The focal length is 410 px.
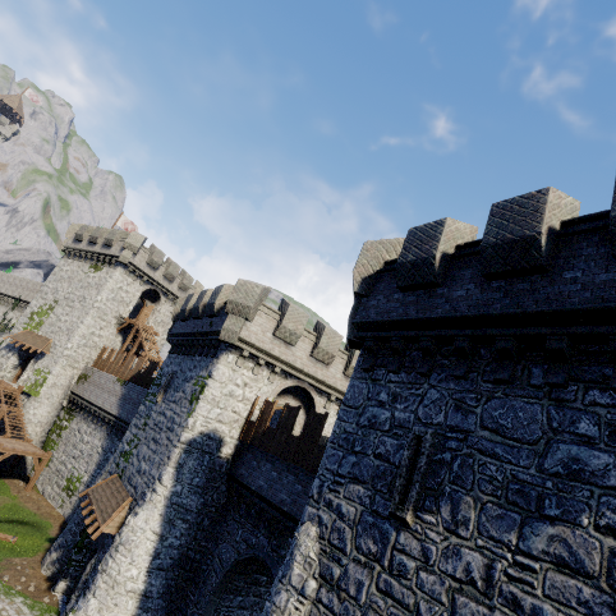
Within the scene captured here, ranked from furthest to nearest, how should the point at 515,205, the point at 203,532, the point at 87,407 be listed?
the point at 87,407
the point at 203,532
the point at 515,205

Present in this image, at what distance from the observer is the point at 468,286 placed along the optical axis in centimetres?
917

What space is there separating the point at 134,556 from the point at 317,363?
460 inches

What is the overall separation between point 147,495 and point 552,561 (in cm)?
1733

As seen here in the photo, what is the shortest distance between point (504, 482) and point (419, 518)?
1868 millimetres

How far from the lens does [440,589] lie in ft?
23.1

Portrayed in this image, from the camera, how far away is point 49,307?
139ft

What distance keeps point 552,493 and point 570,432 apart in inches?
39.9

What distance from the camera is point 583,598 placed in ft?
18.0

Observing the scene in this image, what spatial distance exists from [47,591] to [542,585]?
24.9m

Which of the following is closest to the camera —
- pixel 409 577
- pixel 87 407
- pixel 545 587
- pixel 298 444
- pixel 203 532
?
pixel 545 587

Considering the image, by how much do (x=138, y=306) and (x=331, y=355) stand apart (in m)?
34.3

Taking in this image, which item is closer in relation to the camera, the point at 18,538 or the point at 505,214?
the point at 505,214

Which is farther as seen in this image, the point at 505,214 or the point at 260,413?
the point at 260,413

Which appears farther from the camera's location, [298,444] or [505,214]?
[298,444]

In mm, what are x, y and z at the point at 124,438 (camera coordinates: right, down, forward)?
(-11292, 8095, 26196)

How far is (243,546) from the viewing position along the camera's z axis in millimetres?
17214

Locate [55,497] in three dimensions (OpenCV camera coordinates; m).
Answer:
(-19.04, 14.36, 32.46)

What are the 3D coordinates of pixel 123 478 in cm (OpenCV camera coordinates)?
(-981, 910, 2267)

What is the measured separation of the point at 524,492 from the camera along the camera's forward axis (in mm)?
6690

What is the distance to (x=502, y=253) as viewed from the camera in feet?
27.2

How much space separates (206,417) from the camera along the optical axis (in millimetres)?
19725

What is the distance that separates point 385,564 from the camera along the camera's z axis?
8.08m
